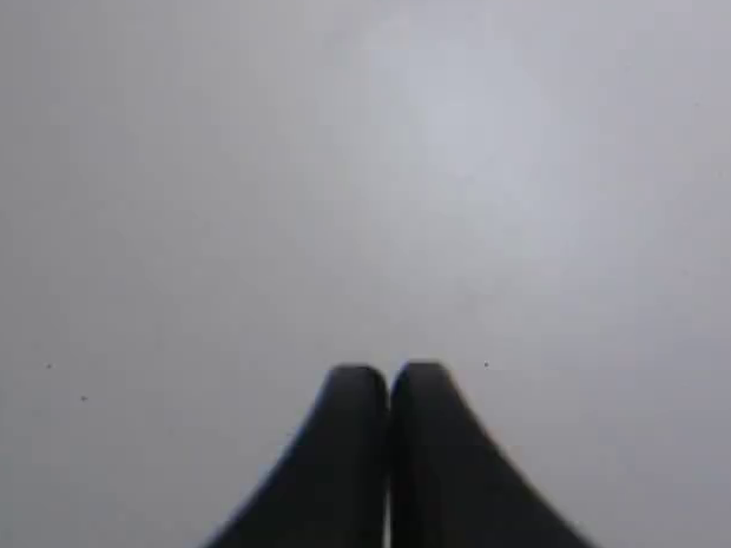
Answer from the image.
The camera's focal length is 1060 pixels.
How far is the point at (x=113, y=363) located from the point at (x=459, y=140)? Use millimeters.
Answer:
138
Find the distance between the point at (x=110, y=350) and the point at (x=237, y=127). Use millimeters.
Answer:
86
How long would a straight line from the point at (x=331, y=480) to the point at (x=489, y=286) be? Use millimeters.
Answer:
265
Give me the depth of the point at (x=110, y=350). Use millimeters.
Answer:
327
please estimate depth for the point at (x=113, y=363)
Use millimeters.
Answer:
325
